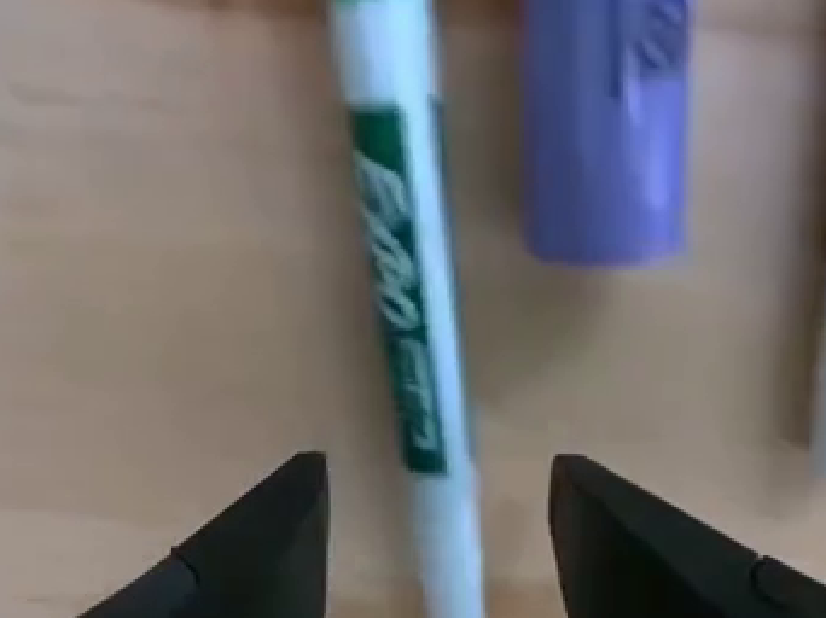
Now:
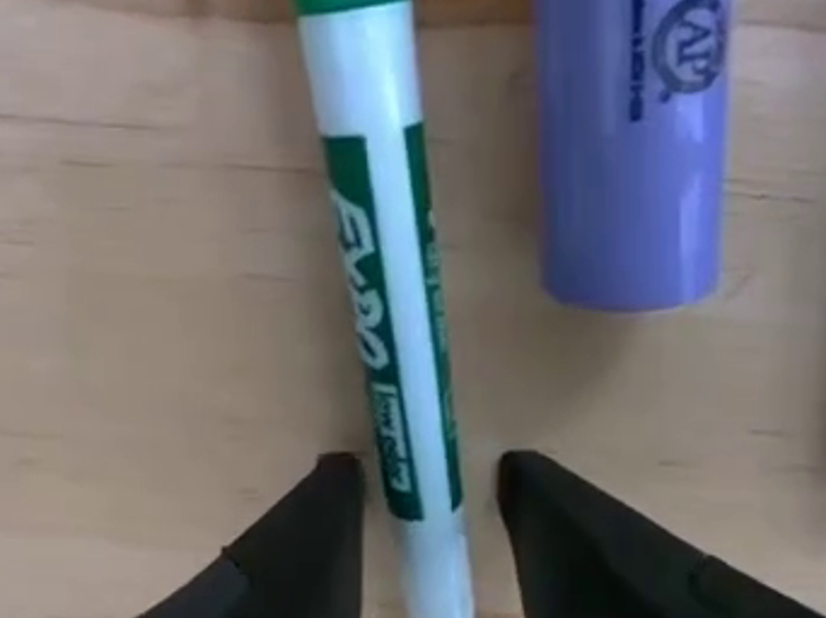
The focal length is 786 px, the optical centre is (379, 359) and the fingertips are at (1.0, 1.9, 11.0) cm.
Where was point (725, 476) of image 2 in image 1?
[689, 435]
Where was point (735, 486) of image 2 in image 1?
[698, 445]
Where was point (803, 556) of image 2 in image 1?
[759, 510]
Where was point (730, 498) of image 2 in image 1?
[694, 453]
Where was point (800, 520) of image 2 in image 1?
[756, 477]
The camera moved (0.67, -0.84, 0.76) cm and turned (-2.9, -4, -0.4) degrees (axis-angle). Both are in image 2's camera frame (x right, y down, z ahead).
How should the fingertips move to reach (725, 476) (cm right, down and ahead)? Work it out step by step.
Match in image 1: (689, 435)
Lens distortion: small
With the camera's turn undone = (689, 435) rotated by (2.9, 4, 0.4) degrees = (753, 399)
Parallax in y = 399 - 476 = -77 px
Pixels from centre = 399 - 359 = 40 px
Depth = (focal length * move down - pixels from centre * move ahead) / parallax = (786 * (-0.84) - 40 * 0.76) / (-77) = (-660.24 - 30.4) / (-77) = -690.64 / (-77) = 9.0 cm
Right of the camera = (x - centre x) * depth / focal length = (725 - 379) * 9.0 / 786 = 4.0 cm
Down from the camera = (y - centre y) * depth / focal length = (476 - 359) * 9.0 / 786 = 1.3 cm
From the fingertips = (right, down, depth) - fingertips = (4.0, 1.3, 9.0) - (1.0, 1.9, 11.0) = (3.0, -0.6, -2.0) cm
Would closing now pinch that exact spot? maybe
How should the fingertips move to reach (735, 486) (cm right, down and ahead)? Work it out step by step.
Match in image 1: (698, 445)
Lens distortion: small
With the camera's turn undone = (698, 445) rotated by (2.9, 4, 0.4) degrees = (762, 409)
Parallax in y = 409 - 486 = -77 px
Pixels from centre = 409 - 359 = 50 px
Depth = (focal length * move down - pixels from centre * move ahead) / parallax = (786 * (-0.84) - 50 * 0.76) / (-77) = (-660.24 - 38) / (-77) = -698.24 / (-77) = 9.1 cm
Right of the camera = (x - centre x) * depth / focal length = (735 - 379) * 9.1 / 786 = 4.1 cm
Down from the camera = (y - centre y) * depth / focal length = (486 - 359) * 9.1 / 786 = 1.5 cm
From the fingertips = (right, down, depth) - fingertips = (4.1, 1.5, 9.1) - (1.0, 1.9, 11.0) = (3.1, -0.4, -1.9) cm
Would closing now pinch that exact spot? maybe
